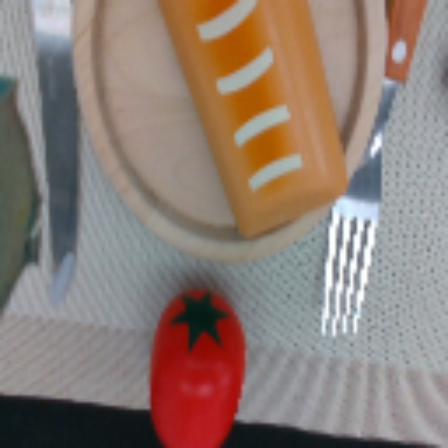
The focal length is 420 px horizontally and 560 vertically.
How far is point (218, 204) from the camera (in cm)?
20.3
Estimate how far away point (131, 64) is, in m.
0.18
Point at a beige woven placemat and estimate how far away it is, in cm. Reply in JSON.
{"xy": [390, 379], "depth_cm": 24.8}
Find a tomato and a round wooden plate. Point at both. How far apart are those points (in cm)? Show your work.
Tomato: at (197, 358), depth ≈ 20.1 cm
Round wooden plate: at (145, 131), depth ≈ 19.1 cm
Difference across the image ≈ 8.2 cm
Depth difference = 20.1 - 19.1 = 1.0 cm
Straight-line distance = √(difference across the image² + depth difference²) = √(8.2² + 1.0²) = 8.3 cm
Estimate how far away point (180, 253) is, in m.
0.22
